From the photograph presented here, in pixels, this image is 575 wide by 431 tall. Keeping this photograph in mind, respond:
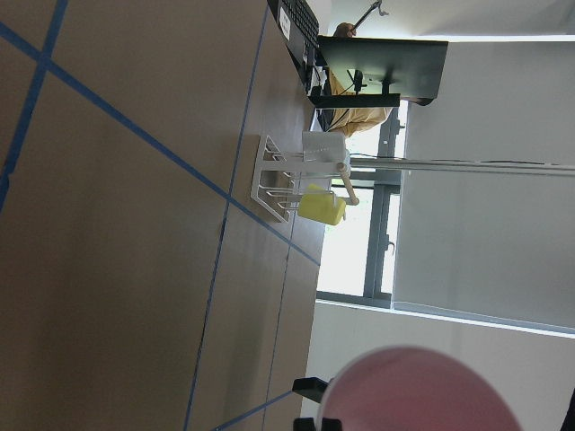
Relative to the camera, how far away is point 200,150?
0.613 meters

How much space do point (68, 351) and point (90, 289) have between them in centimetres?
6.1

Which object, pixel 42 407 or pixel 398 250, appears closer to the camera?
pixel 42 407

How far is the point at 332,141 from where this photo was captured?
814 mm

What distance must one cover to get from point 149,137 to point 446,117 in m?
2.582

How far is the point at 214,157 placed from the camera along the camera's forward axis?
655 millimetres

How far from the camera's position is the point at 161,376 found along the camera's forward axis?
0.563 m

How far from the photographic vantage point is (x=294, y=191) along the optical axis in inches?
42.89

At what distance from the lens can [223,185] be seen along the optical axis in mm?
693

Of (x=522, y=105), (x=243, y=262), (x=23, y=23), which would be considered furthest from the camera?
(x=522, y=105)

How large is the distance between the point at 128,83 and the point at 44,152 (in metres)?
0.133

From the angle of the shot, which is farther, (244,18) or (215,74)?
(244,18)

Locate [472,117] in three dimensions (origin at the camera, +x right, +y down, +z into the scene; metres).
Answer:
(1.174, -0.644, 2.662)

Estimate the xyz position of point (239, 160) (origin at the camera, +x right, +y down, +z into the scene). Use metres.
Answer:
(-0.086, -0.103, 0.743)

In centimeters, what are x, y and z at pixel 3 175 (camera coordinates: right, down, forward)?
(-22.3, -3.3, 32.5)

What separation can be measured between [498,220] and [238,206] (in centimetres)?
213.1

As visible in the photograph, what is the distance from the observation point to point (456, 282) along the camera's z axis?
2.443 metres

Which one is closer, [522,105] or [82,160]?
[82,160]

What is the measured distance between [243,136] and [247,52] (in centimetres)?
14.6

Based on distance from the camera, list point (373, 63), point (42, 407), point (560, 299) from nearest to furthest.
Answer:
1. point (42, 407)
2. point (373, 63)
3. point (560, 299)

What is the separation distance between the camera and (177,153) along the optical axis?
555 mm

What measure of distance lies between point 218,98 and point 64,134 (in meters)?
0.310

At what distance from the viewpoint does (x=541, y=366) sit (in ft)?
7.282
